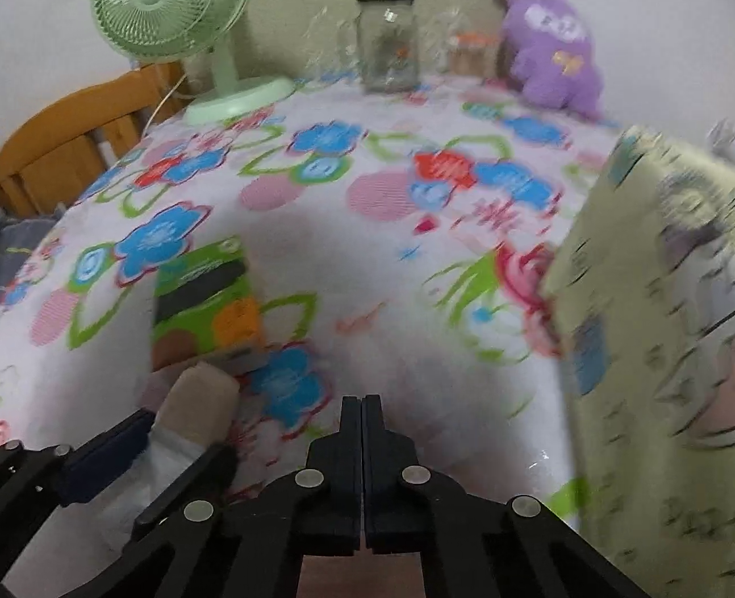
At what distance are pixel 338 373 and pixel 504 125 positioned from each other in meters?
0.316

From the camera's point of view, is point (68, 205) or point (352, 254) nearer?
point (352, 254)

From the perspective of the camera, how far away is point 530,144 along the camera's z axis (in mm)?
286

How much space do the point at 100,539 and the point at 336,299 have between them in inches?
6.55

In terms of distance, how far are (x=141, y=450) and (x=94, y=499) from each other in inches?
1.78

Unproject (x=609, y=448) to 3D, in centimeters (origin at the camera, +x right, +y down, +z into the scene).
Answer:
(7.9, 4.7, 8.6)

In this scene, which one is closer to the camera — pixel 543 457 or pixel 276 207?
pixel 543 457

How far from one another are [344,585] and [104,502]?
10.9 centimetres

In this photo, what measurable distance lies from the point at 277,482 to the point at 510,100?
0.481 meters

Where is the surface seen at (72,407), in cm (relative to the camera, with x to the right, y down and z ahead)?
(-16.4, 5.8, 13.6)

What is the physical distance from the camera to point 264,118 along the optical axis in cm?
37.0

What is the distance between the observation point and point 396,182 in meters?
0.241

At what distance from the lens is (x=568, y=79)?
1.069ft

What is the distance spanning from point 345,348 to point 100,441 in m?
0.112

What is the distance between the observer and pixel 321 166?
0.870 feet

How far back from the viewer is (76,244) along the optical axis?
242 millimetres

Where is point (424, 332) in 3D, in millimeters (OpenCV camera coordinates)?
(26, 15, 156)

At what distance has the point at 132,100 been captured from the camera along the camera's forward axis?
0.482 m

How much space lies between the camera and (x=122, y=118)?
0.514m

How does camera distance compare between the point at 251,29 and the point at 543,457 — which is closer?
the point at 543,457

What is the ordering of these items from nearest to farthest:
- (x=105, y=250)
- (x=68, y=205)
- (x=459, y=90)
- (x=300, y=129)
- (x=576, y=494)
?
(x=576, y=494) < (x=105, y=250) < (x=300, y=129) < (x=459, y=90) < (x=68, y=205)

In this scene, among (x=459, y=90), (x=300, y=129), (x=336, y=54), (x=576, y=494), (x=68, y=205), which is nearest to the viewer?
(x=576, y=494)

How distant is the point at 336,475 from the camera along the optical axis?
7.9cm
